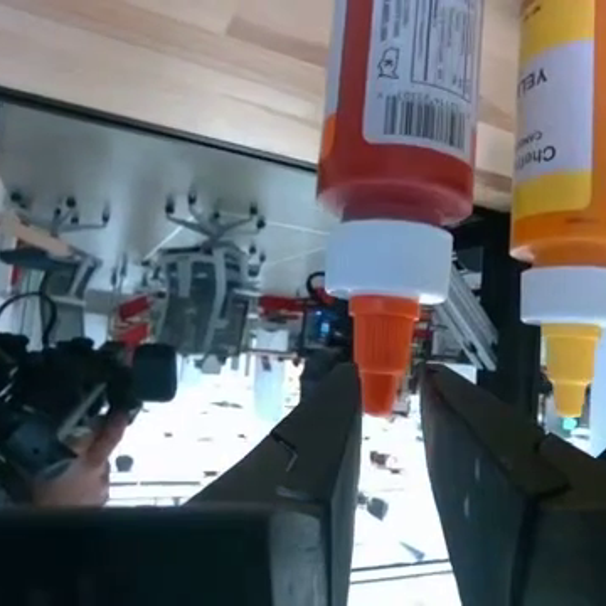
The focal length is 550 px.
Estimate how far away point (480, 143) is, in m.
0.27
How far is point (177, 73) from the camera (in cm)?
22.2
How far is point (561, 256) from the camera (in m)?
0.14
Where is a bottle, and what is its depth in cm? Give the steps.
Location: (403, 78)
Edge pixels: (320, 201), (469, 210)
Size in pixels = √((469 − 320)² + (210 − 201)²) = 149 px
Actual size ≈ 3.2 cm
Depth = focal length × actual size ÷ size in pixels = 550 × 3.2 ÷ 149 = 11.8 cm
